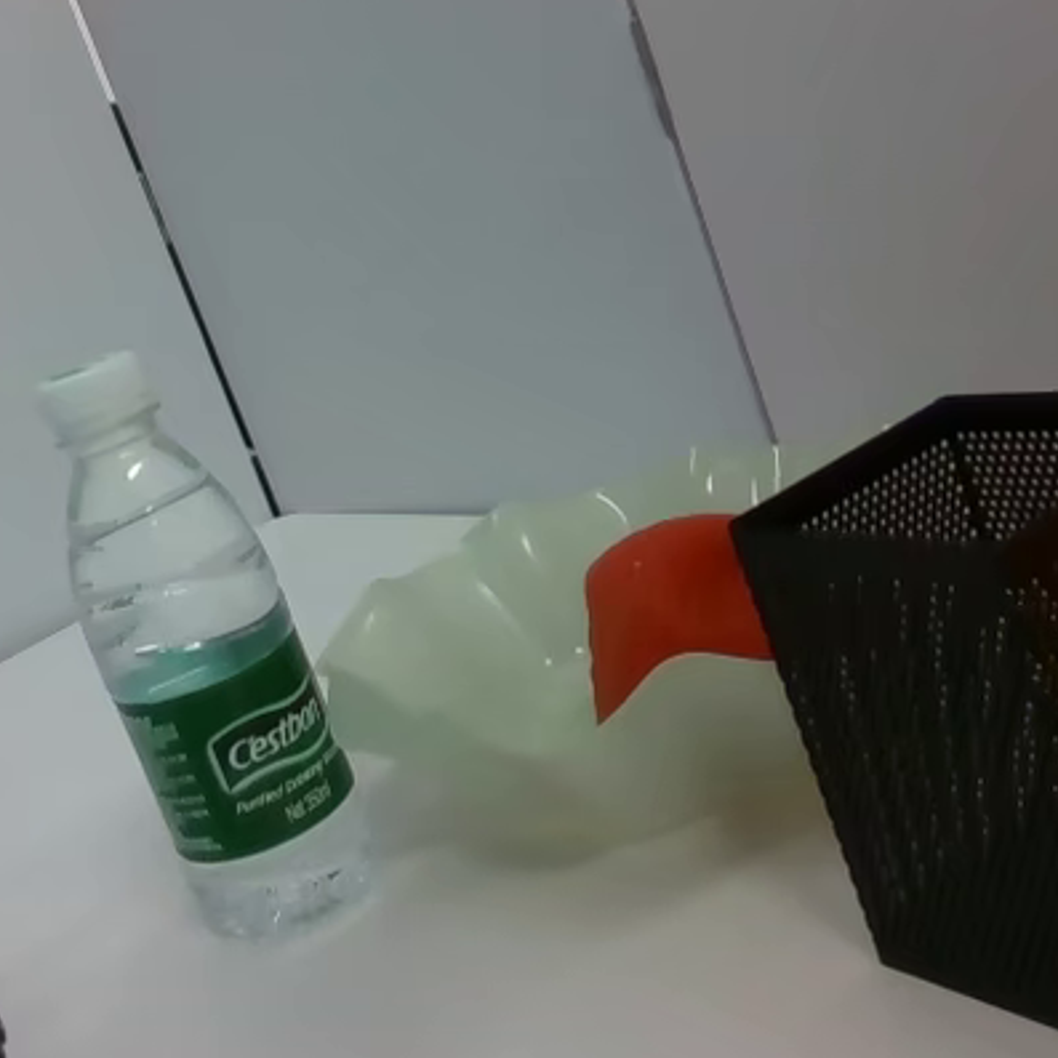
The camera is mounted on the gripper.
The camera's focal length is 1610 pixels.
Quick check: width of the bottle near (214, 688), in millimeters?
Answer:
59
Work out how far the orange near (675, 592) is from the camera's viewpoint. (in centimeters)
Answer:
45.9
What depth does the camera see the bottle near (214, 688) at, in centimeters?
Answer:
46.5
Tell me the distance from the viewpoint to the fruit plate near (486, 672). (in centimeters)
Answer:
56.4
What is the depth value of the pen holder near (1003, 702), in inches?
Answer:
11.8
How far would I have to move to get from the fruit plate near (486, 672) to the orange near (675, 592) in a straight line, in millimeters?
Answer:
119
